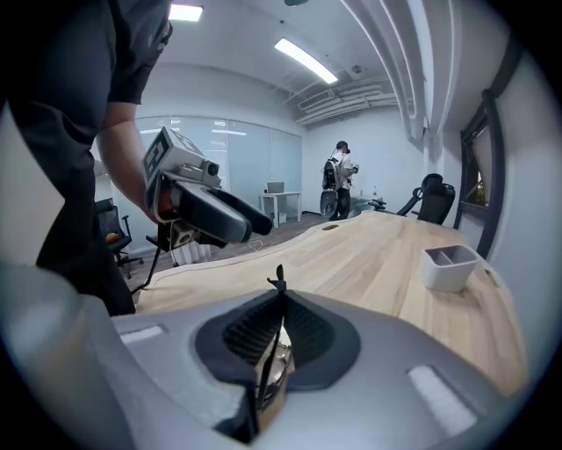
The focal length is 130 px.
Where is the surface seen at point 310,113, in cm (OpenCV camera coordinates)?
(74.7, -291.5, 286.9)

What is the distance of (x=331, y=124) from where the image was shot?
2.96m

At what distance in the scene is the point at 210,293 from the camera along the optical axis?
0.764 ft

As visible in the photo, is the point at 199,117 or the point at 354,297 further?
the point at 199,117

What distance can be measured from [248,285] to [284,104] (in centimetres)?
430.3

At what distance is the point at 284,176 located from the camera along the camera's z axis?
11.562 ft

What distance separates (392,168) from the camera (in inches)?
86.55

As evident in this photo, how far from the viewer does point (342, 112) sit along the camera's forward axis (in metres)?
2.43

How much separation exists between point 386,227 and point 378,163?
276.2 cm

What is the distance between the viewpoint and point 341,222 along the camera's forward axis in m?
0.69

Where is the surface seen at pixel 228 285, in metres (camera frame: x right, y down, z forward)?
(-0.115, 0.132, 0.259)

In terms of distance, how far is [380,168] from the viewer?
2.40 m

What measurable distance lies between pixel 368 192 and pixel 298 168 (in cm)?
206.2

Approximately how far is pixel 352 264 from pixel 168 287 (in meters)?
0.46

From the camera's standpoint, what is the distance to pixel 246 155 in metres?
2.73

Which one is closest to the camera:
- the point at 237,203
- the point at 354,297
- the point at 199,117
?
the point at 237,203

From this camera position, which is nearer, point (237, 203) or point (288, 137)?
point (237, 203)

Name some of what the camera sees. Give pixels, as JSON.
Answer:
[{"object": "glasses", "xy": [279, 354]}]
